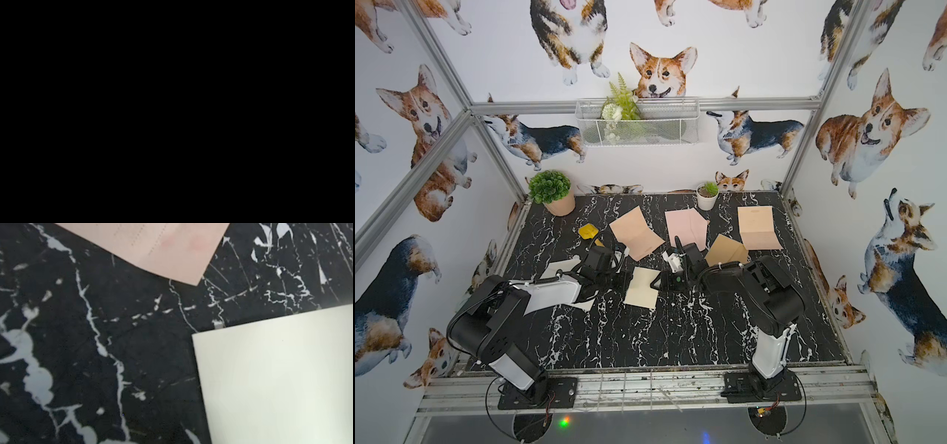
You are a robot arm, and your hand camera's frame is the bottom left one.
1. Distance from the envelope at column 313, row 417 to the point at column 106, row 398?
A. 9.1cm
B. 3.5cm
C. 14.8cm
D. 5.6cm
A.
2. How far is the point at column 289, row 382 from the point at column 56, row 324?
A. 19.0cm
B. 5.3cm
C. 10.0cm
C.
3. Report the depth value at the point at column 56, row 324.
A. 12.4cm
B. 5.9cm
A.
